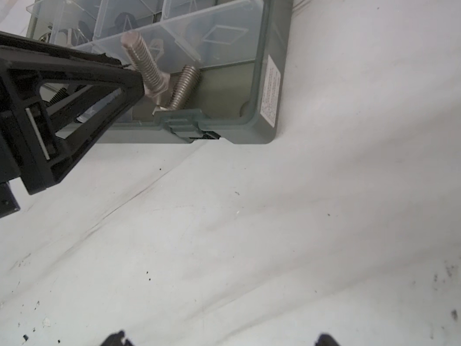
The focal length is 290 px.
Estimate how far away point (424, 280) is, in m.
0.146
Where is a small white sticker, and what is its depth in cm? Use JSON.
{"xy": [272, 75], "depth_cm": 17.7}
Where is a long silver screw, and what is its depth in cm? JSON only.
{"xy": [155, 79], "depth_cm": 22.2}
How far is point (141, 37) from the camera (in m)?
0.213
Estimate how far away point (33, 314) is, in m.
0.306
